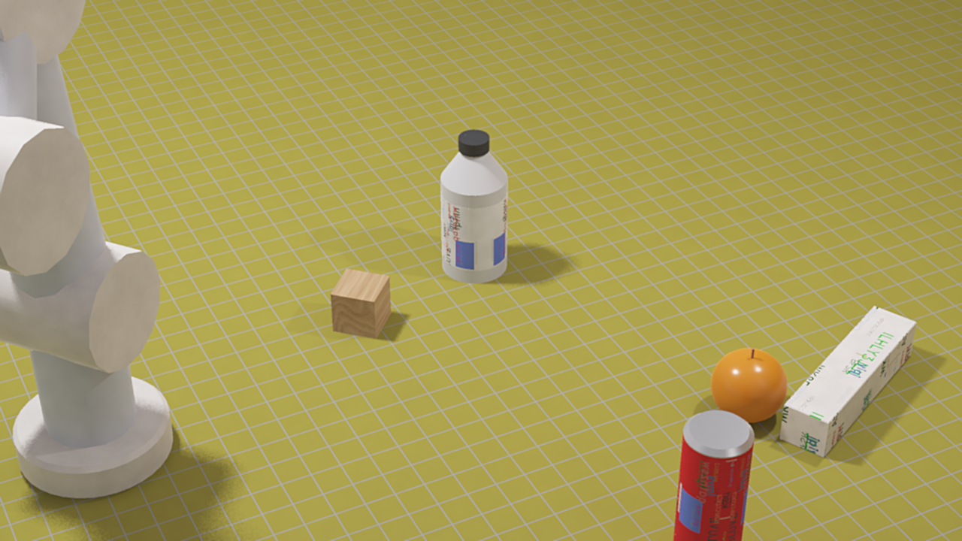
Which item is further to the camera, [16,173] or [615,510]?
[615,510]

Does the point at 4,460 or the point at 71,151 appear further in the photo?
the point at 4,460

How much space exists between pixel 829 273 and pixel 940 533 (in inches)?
14.44

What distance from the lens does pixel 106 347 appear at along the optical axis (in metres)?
1.28

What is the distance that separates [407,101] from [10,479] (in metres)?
0.72

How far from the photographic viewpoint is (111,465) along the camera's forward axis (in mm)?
1340

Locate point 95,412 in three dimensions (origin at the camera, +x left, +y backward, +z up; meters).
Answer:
(0.316, -1.337, -0.116)

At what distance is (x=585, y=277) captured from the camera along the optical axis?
1614 millimetres

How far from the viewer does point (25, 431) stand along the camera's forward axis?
1371 mm

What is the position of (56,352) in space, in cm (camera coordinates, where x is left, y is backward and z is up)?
(33.4, -128.2, -6.4)

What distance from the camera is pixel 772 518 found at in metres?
1.33

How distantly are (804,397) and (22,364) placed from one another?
2.322 feet

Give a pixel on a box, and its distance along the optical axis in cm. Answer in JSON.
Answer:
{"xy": [847, 381], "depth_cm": 141.8}

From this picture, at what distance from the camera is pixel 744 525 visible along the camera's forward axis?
1.33m

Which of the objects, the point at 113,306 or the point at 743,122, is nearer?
the point at 113,306

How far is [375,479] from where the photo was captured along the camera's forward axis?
1373mm

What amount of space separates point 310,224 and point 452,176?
208 millimetres

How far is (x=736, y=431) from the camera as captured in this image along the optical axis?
1.22 metres
